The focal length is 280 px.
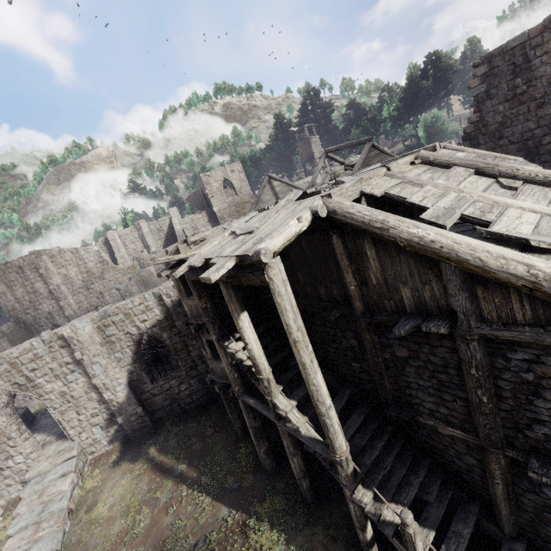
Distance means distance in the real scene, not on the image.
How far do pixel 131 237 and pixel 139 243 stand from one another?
4.63 feet

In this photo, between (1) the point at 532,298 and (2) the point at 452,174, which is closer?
(1) the point at 532,298

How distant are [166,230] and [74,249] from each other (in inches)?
510

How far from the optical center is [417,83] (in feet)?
170

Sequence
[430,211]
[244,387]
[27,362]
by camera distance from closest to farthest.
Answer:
[430,211]
[244,387]
[27,362]

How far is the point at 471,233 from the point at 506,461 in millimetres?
6635

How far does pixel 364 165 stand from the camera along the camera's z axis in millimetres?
20922

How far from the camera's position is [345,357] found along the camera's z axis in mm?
8500

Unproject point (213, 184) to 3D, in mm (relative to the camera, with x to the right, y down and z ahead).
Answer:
(-8510, -12384, 37562)

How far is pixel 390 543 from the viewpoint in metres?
7.89

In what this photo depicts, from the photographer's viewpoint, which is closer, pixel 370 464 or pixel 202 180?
pixel 370 464

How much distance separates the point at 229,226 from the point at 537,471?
352 inches

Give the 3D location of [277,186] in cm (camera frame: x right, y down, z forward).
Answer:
(26, -1075, 3325)

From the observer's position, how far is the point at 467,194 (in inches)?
260

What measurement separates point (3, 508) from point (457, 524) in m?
21.1

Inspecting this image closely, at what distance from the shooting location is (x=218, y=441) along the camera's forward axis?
13.9 meters

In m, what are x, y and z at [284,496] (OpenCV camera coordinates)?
(0.34, 8.22, 10.25)

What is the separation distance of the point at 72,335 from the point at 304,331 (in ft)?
44.0

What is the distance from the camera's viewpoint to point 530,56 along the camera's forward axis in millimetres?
12344

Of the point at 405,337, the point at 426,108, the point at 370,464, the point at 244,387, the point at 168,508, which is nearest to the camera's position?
the point at 405,337

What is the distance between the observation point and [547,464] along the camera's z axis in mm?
5164

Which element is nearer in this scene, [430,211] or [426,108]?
[430,211]

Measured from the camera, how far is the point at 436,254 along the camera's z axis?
202 inches
